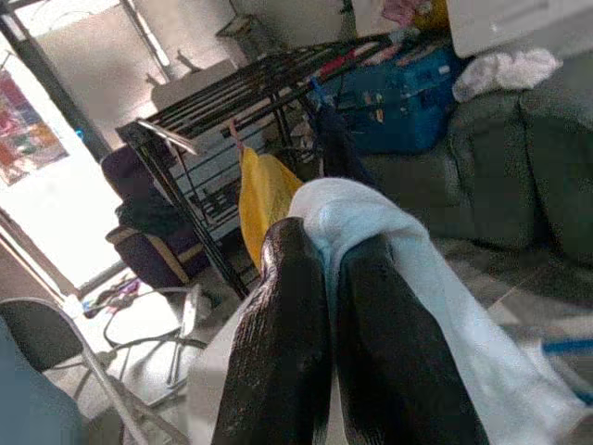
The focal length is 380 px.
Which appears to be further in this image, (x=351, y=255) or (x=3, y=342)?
(x=3, y=342)

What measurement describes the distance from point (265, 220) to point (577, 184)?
0.76 metres

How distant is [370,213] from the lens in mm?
87

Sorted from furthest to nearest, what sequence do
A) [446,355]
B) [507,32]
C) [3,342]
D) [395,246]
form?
[507,32] > [3,342] > [395,246] > [446,355]

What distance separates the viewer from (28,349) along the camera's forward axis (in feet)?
2.53

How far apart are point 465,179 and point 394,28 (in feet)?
1.84

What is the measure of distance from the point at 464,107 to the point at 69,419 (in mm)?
1209

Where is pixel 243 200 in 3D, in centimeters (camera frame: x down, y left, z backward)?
(-3.8, 10.8, -71.3)

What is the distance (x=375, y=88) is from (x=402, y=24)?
0.28 m

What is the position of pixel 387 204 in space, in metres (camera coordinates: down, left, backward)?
(-0.004, -0.022, -0.095)

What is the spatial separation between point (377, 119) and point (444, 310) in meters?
1.19

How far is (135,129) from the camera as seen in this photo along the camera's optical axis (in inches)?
44.72

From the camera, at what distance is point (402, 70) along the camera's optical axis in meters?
1.06

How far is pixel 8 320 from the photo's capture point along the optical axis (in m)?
0.77

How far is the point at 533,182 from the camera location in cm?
99.9

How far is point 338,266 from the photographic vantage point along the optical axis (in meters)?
0.08

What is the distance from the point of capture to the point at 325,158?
0.80 metres

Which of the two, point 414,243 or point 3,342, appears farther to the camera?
point 3,342

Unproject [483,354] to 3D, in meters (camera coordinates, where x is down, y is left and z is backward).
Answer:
(0.039, -0.054, -0.110)

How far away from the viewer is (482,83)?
0.99 metres

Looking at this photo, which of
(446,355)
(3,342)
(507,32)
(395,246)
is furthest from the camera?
(507,32)

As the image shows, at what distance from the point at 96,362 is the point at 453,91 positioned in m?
1.15

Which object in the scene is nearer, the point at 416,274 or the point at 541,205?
the point at 416,274
